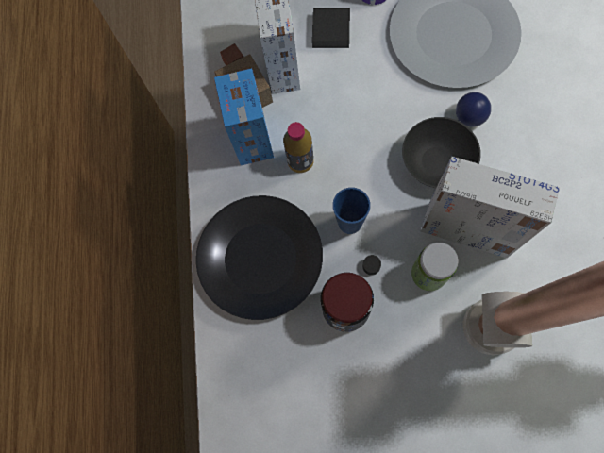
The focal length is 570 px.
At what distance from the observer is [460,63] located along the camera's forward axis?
1.172 metres

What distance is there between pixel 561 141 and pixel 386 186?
354mm

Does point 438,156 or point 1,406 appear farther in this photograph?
point 438,156

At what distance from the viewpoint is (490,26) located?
3.912 feet

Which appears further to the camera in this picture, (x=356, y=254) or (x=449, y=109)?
(x=449, y=109)

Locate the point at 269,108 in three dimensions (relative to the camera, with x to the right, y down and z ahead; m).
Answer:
(-0.067, -0.244, 1.173)

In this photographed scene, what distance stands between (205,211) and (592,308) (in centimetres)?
71.5

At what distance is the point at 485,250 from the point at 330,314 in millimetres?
338

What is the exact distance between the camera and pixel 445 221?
981 mm

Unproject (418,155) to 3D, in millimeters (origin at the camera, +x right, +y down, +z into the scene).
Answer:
(229, -140, 1119)

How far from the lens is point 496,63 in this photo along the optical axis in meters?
1.158

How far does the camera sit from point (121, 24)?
2180mm

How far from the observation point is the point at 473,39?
1187 millimetres

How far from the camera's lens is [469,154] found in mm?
1095

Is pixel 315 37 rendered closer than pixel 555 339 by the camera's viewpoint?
No

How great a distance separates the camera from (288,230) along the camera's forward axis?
3.577 feet

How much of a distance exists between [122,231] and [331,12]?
2.317 ft
